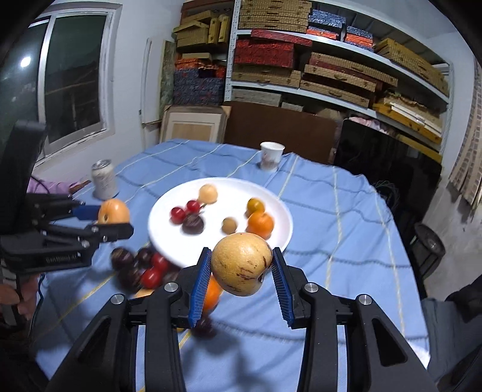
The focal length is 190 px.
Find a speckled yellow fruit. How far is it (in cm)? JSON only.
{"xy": [241, 257], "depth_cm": 10.2}
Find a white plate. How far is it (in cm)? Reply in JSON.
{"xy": [181, 248], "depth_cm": 28.7}
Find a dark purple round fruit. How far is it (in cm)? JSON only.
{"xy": [121, 256], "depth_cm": 23.8}
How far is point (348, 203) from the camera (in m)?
0.46
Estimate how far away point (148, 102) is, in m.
1.31
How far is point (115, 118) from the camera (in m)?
1.08
